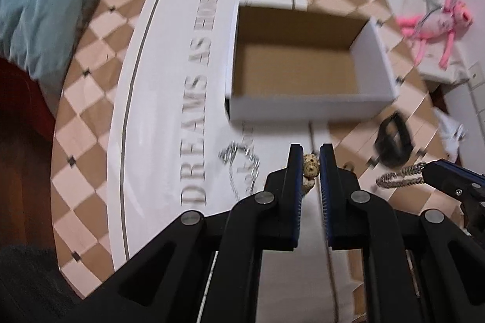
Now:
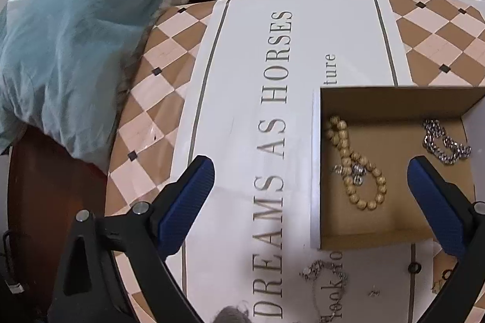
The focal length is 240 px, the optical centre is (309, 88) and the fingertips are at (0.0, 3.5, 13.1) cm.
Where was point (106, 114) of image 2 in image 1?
[67, 40]
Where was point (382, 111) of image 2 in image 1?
[285, 32]
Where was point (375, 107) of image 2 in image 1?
[279, 26]
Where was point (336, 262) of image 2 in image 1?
[248, 146]
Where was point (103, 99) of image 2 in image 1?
[68, 26]
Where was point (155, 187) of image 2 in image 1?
[103, 95]
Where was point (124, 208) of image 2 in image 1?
[73, 119]
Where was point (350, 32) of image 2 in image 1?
out of view
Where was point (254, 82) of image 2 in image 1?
[190, 15]
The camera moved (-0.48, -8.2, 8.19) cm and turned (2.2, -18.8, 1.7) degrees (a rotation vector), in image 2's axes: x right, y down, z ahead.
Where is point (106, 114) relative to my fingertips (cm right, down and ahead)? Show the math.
In image 1: (67, 40)
Lens distortion: too large to triangulate
Estimated depth ≈ 21.7 cm
Right of the camera ≈ -25.2 cm
Down from the camera ≈ 3.3 cm
Offset = (right, down, depth) − fingertips = (-25.2, 3.3, 21.7) − (0.0, 3.5, 13.1) = (-25.2, -0.2, 8.6) cm
Between the fingers? no
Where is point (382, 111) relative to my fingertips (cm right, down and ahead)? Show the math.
In image 1: (285, 32)
Lens distortion: small
Corrected for the turn = (285, 32) rotated by (-2.2, 18.8, -1.7) degrees = (363, 40)
Disparity in y = 40 − 111 = -71 px
Pixels from centre = 40 − 88 = -48 px
Depth = (focal length × move down − pixels from centre × move ahead) / disparity = (240 × (-8.2) − (-48) × 8.19) / (-71) = (-1968 − (-393.12)) / (-71) = -1574.88 / (-71) = 22.2 cm
Right of the camera ≈ 7.1 cm
Down from the camera ≈ 2.2 cm
Offset = (right, down, depth) − fingertips = (7.1, 2.2, 22.2) − (0.0, 3.5, 13.1) = (7.1, -1.3, 9.1) cm
Between the fingers? no
